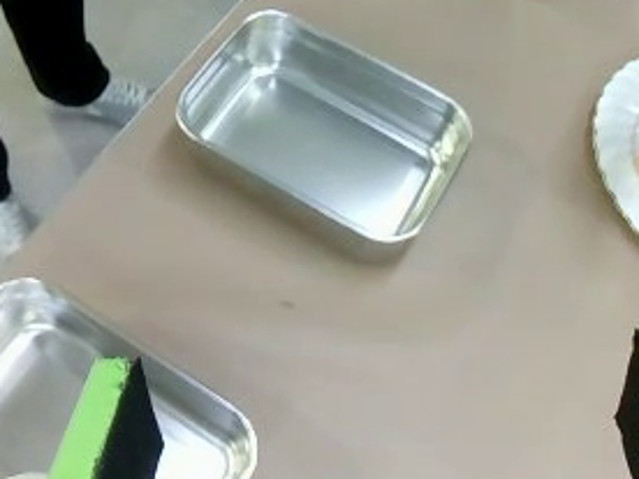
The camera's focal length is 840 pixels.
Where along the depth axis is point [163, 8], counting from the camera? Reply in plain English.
Point [163, 8] lies at roughly 1.78 meters from the camera.
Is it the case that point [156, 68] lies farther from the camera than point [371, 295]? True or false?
true
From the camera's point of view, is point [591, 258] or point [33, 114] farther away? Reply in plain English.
Comparing point [591, 258] and point [33, 114], the more distant object is point [33, 114].
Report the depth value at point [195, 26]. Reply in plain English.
The distance from the camera to point [195, 26] comes out to 1.77 meters.
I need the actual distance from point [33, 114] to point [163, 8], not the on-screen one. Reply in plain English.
A string stretched from point [33, 114] to point [163, 8] would measure 0.38 meters.
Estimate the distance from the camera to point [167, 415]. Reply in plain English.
Point [167, 415] sits 0.50 meters from the camera.
